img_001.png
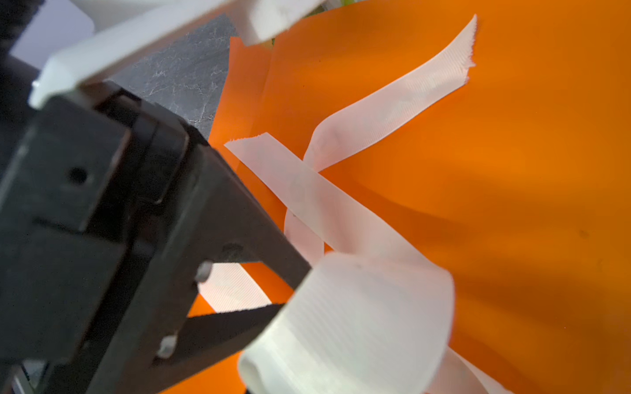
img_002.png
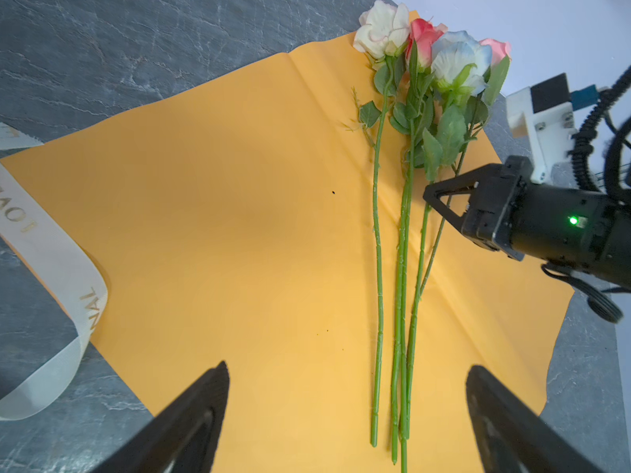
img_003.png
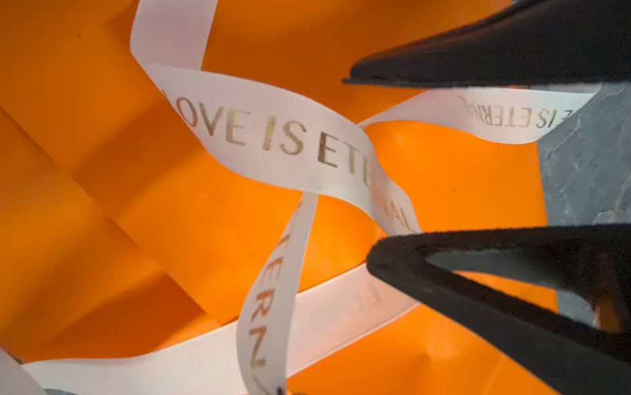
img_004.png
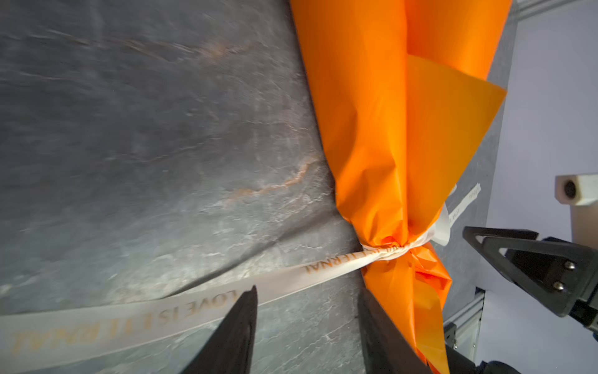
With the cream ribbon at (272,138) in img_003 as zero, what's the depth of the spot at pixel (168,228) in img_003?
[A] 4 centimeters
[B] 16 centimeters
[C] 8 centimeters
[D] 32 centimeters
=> [A] 4 centimeters
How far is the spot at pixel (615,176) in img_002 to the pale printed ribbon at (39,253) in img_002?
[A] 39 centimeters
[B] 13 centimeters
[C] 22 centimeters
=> [A] 39 centimeters
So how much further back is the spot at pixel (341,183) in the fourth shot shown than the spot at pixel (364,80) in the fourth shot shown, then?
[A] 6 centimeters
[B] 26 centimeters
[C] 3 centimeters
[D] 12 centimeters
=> [A] 6 centimeters
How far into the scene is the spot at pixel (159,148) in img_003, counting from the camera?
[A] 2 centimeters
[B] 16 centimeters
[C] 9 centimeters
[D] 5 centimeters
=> [B] 16 centimeters
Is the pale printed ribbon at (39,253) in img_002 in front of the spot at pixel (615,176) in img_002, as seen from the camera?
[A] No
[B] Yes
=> [A] No
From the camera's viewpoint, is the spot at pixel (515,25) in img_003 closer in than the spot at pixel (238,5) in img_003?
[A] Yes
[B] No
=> [A] Yes
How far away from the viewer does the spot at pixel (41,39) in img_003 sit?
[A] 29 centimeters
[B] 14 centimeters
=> [B] 14 centimeters
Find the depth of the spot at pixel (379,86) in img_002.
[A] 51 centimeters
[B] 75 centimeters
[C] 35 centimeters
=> [C] 35 centimeters
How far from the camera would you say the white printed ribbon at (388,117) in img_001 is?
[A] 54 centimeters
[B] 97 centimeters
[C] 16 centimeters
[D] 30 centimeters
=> [C] 16 centimeters
